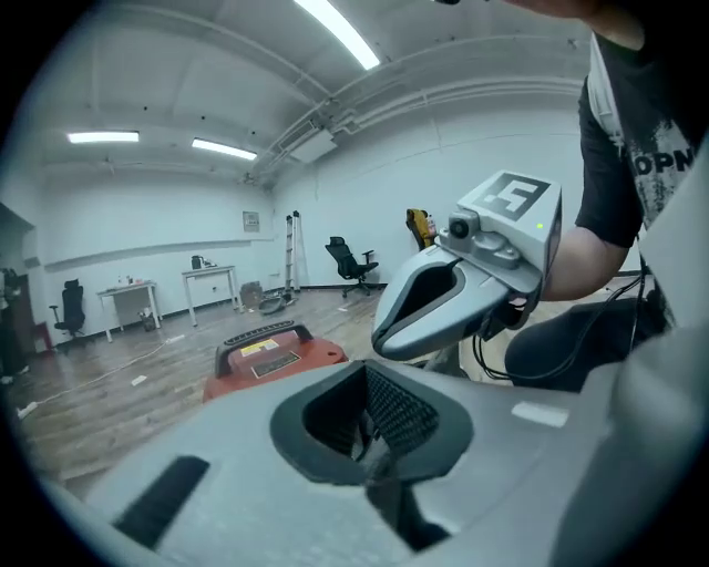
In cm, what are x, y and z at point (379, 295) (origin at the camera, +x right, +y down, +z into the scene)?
(30.8, 23.3, 261.5)

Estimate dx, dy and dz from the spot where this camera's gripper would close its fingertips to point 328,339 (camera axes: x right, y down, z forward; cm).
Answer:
(-25.9, 42.0, 117.1)

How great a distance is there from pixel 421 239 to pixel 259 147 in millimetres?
4067

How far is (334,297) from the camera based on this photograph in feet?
9.34

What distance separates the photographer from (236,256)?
3794mm

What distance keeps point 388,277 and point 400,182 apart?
1.69 meters

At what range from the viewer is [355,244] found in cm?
326.7

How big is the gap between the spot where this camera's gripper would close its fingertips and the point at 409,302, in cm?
6.3

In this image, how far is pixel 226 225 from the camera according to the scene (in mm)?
3497

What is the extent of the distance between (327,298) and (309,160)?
10.202ft

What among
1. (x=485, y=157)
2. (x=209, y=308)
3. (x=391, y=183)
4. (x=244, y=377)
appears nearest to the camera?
(x=244, y=377)

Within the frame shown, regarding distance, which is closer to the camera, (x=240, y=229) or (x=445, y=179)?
(x=445, y=179)

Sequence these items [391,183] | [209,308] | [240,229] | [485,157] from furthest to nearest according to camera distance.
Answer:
[240,229]
[209,308]
[391,183]
[485,157]

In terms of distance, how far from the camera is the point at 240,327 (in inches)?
69.03

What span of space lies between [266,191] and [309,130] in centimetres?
277.9

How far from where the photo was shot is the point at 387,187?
2.70 m

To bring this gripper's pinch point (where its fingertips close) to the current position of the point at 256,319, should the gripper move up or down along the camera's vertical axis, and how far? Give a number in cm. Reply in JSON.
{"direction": "down", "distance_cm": 47.7}

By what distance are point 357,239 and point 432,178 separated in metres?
1.72

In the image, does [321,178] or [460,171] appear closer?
[460,171]

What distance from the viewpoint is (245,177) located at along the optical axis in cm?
352.5

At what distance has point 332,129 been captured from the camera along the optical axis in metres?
2.41

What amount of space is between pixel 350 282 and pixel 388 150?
2.68m

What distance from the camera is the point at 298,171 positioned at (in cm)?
377.3

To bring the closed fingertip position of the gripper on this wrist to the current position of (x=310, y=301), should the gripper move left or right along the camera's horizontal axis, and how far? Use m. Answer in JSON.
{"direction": "left", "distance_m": 0.830}

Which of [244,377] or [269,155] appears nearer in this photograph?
[244,377]

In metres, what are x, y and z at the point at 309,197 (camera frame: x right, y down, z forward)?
(-1.215, -2.005, 3.715)

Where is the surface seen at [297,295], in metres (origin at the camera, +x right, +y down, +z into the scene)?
(-1.386, 0.328, 3.573)
